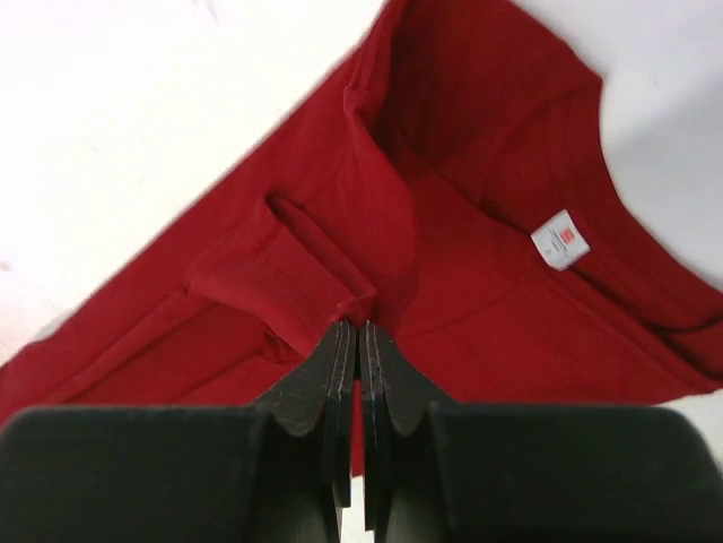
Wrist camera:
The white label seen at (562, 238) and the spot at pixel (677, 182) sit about 5.9 cm from each other.
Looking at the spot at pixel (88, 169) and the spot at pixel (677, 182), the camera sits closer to the spot at pixel (677, 182).
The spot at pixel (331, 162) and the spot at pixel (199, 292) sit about 15.9 cm from each other.
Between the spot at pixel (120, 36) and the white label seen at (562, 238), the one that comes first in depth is the white label seen at (562, 238).
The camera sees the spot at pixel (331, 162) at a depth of 28.5 cm.
